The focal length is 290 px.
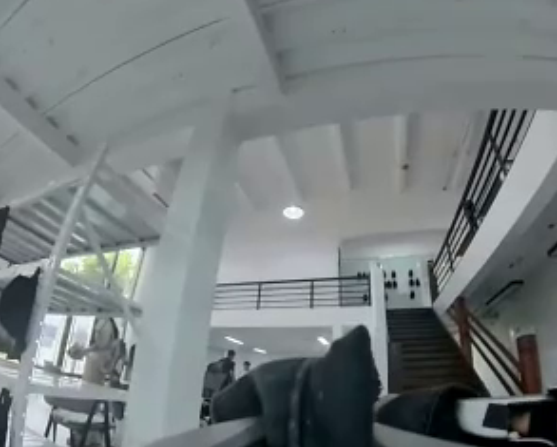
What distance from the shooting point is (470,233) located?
13.321ft

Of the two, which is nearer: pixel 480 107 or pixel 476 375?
pixel 480 107

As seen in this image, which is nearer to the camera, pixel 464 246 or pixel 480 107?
pixel 480 107

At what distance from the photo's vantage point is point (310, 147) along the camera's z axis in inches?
273.81

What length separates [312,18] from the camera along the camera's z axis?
4.834 ft

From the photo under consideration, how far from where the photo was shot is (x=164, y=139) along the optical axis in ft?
6.42

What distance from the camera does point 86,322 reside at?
5789mm

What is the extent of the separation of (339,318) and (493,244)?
4.38 meters

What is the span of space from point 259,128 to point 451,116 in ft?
18.53

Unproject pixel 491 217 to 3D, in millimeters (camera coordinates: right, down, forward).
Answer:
(2501, -150, 2925)

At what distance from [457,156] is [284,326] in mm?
5953

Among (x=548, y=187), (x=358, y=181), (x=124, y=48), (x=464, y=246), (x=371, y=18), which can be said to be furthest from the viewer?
(x=358, y=181)

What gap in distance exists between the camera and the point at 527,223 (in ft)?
7.76

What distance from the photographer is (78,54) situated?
163.3 cm

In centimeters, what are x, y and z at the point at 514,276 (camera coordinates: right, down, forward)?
(394.7, 75.3, 388.7)

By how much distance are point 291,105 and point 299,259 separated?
636.0 cm

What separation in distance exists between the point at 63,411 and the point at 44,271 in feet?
4.70

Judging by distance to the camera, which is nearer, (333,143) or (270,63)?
(270,63)

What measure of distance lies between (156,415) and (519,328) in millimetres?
5998

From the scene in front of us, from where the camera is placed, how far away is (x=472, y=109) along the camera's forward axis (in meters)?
1.52

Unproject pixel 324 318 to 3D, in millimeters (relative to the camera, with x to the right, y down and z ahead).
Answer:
(1118, 2323, 6687)

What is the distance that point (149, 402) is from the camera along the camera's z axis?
3.087ft

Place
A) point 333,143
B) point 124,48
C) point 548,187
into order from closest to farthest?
point 124,48
point 548,187
point 333,143
